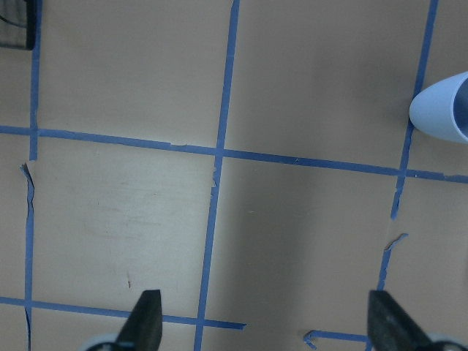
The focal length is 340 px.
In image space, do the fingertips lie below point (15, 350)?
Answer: No.
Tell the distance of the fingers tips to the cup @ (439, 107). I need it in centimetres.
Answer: 30 cm.
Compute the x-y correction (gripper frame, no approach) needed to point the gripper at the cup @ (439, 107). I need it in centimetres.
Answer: 20 cm right, then 11 cm up.
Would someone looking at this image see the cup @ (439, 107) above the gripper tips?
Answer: Yes.
